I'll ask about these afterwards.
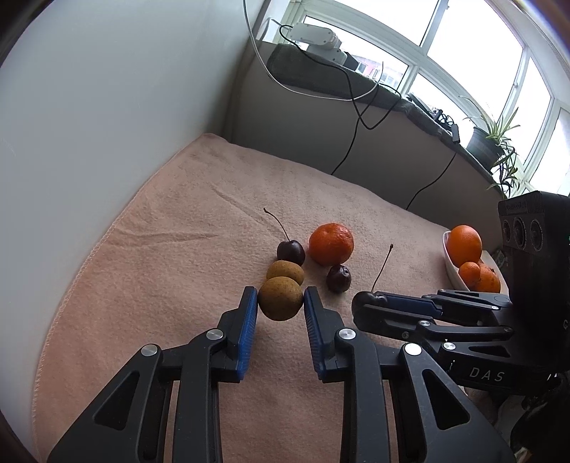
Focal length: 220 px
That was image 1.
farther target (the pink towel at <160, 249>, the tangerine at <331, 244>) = the tangerine
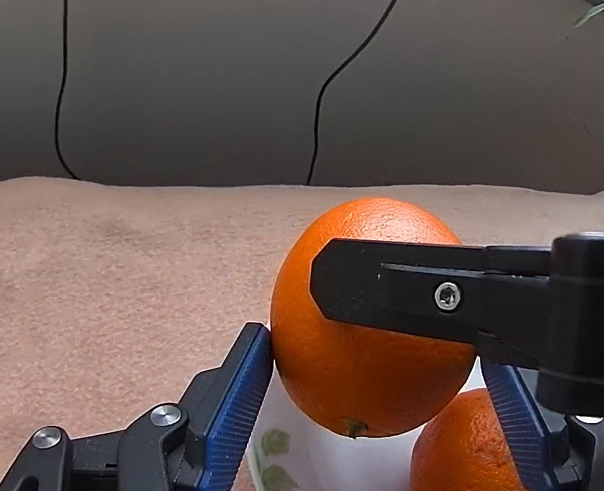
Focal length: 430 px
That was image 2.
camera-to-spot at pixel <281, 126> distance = 383 millimeters
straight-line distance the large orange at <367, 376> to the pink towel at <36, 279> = 163 millimeters
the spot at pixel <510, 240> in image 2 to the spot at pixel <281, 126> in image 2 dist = 223 millimeters
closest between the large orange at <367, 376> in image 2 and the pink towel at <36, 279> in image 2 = the large orange
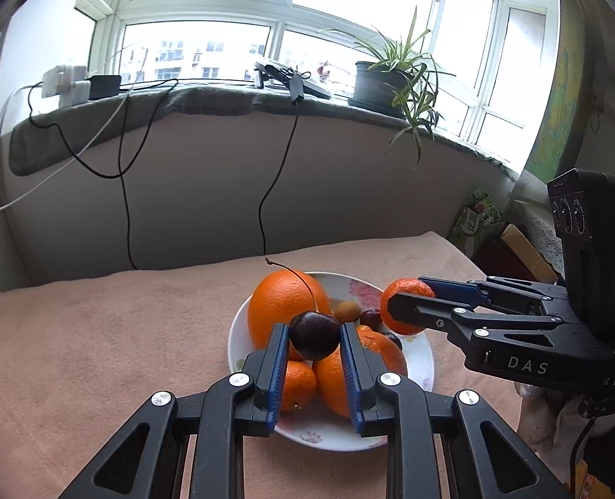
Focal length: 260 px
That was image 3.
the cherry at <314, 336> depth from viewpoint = 113 millimeters
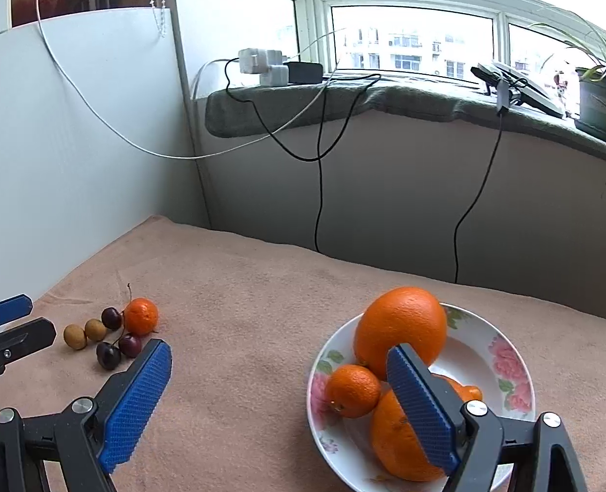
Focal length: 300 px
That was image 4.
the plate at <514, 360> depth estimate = 188 millimeters
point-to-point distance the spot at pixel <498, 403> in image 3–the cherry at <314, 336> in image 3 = 247 millimeters
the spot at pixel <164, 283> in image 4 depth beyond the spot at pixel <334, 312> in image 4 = 48 millimeters
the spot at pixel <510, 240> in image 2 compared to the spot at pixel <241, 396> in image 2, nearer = the spot at pixel <241, 396> in image 2
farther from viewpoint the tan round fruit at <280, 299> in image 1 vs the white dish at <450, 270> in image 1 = the white dish
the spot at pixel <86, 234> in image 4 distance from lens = 369 millimeters
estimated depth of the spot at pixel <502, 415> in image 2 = 88 millimeters
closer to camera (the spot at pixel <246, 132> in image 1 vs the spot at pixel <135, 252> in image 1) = the spot at pixel <135, 252> in image 1
